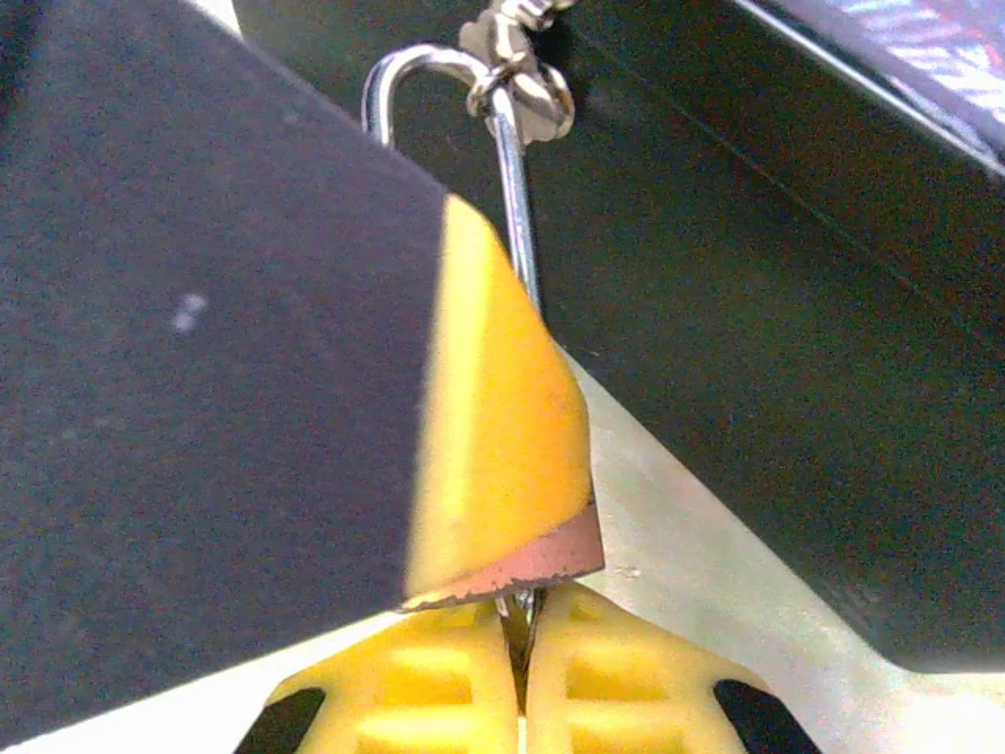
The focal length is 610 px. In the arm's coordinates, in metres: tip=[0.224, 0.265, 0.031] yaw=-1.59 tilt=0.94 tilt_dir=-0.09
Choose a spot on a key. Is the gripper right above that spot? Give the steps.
Key: pixel (514, 610)
Where the gripper would land: (518, 617)
Gap right in the image ≈ -0.002 m
Gap up in the image ≈ -0.001 m
Image right, in the arm's axes = (cos(yaw), sin(yaw)) = (cos(-1.59), sin(-1.59)) = (-0.019, -1.000)
Image up, in the arm's axes = (-sin(yaw), cos(yaw)) = (1.000, -0.019)
Move = gap right · image right + gap up · image up = -0.002 · (-0.019, -1.000) + (-0.001) · (1.000, -0.019) = (-0.001, 0.002) m
Goal = tip + move = (0.224, 0.265) + (-0.001, 0.002) = (0.223, 0.267) m
Distance to move = √((-0.001)² + 0.002²) = 0.002 m
Lined up (within 0.02 m)? 0.002 < 0.02, so yes
